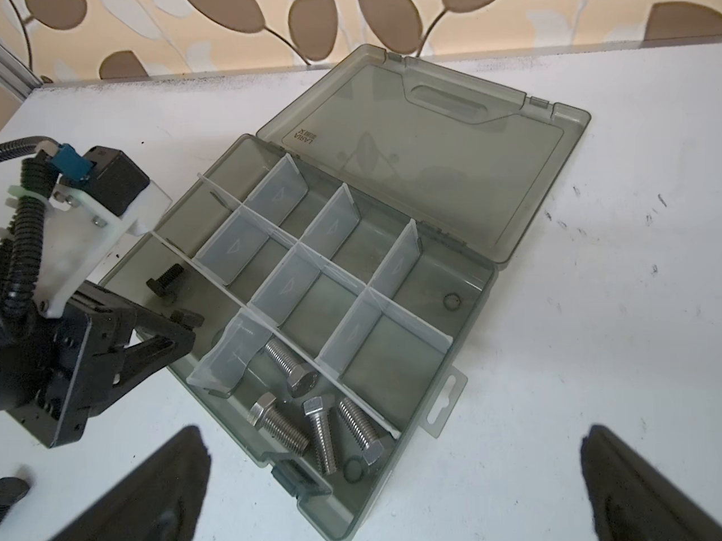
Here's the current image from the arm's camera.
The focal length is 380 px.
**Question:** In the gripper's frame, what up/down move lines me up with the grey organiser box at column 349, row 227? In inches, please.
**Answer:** down 3.0 in

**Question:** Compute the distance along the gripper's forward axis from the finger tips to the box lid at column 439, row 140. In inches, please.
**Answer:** 13.7 in

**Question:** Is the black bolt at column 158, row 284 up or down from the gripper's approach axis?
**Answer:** down

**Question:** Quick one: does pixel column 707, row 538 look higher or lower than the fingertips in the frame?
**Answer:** lower

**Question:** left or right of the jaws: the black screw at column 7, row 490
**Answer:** left

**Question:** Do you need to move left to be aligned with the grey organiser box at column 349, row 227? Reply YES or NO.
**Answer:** YES

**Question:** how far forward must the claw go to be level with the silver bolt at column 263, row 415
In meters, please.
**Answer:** 0.135 m

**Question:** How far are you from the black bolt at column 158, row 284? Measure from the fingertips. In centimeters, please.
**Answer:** 35.2 cm

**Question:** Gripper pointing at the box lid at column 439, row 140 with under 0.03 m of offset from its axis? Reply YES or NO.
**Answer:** NO

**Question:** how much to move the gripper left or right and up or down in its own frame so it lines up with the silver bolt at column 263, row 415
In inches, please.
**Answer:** left 3.8 in and down 6.2 in

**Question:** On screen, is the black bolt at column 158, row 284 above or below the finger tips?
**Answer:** above

